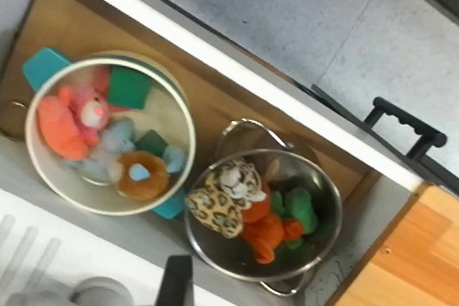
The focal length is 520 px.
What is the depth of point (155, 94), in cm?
42.7
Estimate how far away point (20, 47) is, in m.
0.41
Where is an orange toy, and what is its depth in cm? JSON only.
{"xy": [265, 236], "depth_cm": 43.8}
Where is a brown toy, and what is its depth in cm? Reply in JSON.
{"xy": [141, 183], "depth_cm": 39.9}
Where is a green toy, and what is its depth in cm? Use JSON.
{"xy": [301, 206], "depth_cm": 45.7}
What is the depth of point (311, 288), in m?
0.46
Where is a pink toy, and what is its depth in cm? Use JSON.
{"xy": [62, 124], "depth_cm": 38.3}
